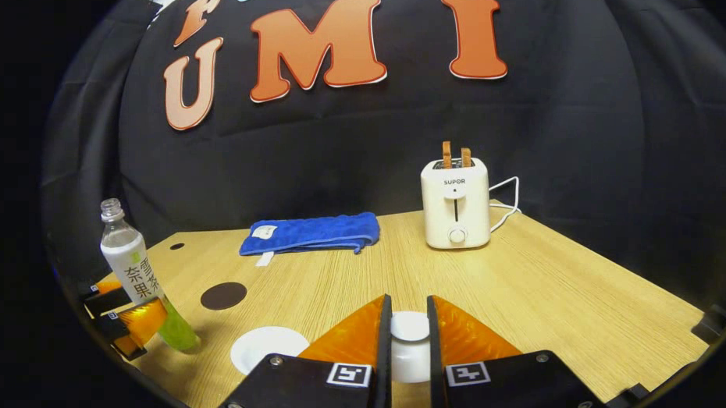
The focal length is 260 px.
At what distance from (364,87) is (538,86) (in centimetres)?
46.7

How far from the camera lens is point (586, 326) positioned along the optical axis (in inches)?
5.82

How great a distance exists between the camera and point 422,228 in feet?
1.804

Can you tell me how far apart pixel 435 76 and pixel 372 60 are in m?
0.164

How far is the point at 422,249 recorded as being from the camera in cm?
45.3

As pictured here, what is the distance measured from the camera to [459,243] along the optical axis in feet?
1.335

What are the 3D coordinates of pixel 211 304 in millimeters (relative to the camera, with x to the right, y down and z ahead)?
(-261, 191, 332)

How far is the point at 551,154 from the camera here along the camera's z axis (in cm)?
51.0

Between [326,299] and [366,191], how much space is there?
379 mm

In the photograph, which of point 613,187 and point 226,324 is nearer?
point 226,324

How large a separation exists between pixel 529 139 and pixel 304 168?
0.614 meters

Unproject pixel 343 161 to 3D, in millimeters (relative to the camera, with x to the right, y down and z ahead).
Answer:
(-51, -123, 631)

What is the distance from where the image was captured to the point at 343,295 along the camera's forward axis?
345 millimetres

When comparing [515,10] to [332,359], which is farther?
[515,10]

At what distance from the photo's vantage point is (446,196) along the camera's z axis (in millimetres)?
393

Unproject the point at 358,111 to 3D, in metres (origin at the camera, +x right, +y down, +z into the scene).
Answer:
(-0.017, -0.257, 0.577)

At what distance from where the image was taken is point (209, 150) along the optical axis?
2.088 feet

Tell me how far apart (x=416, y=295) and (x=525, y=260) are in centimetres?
18.4

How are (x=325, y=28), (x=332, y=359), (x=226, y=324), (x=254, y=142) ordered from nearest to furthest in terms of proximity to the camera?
1. (x=332, y=359)
2. (x=226, y=324)
3. (x=325, y=28)
4. (x=254, y=142)

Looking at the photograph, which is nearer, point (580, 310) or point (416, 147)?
point (580, 310)

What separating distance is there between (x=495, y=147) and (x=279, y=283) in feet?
2.006

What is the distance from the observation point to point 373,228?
0.568m

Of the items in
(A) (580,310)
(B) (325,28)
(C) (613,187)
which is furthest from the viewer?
(B) (325,28)
